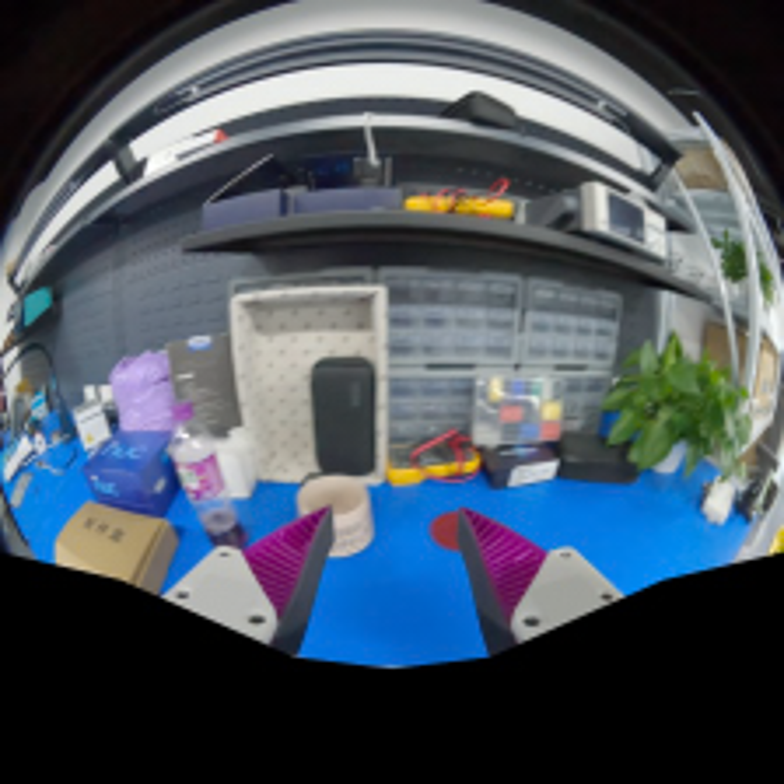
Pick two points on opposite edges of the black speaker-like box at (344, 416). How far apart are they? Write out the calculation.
True span: about 10.0 cm
Endpoints: (313, 416), (372, 416)
Span in the image = 372 - 313 = 59 px
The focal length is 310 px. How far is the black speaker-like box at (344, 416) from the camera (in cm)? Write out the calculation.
Distance from the camera = focal length * true span / span in the image = 310 * 10.0 / 59 = 52.5 cm
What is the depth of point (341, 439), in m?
0.517
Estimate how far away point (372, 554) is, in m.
0.393
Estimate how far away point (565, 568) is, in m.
0.080
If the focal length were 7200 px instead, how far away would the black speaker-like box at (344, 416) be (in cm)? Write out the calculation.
Distance from the camera = focal length * true span / span in the image = 7200 * 10.0 / 59 = 1220.3 cm
